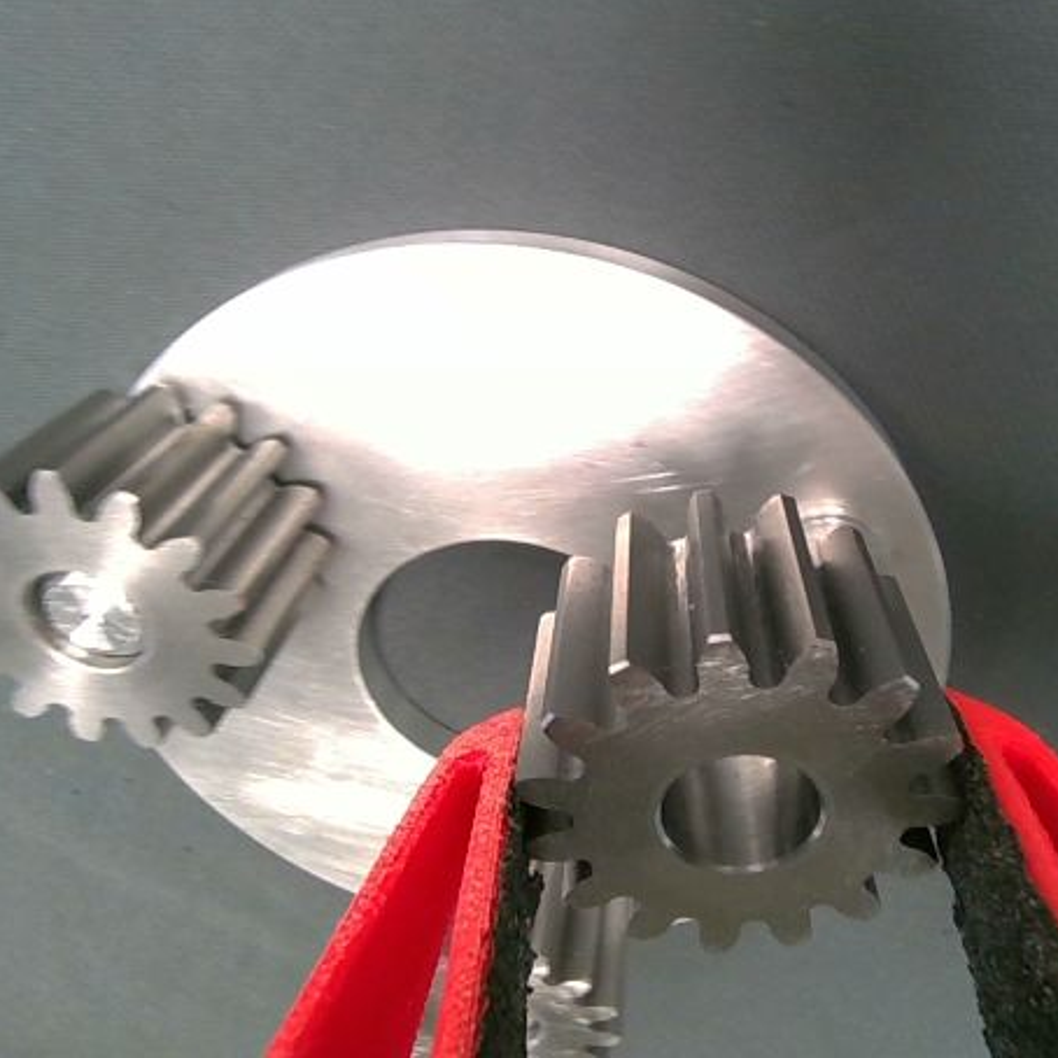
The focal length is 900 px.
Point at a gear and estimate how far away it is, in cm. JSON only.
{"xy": [122, 567], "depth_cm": 10.5}
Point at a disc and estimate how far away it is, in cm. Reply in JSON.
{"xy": [469, 383], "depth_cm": 12.2}
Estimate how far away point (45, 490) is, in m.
0.100
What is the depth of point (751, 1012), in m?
0.202
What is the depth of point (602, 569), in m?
0.098
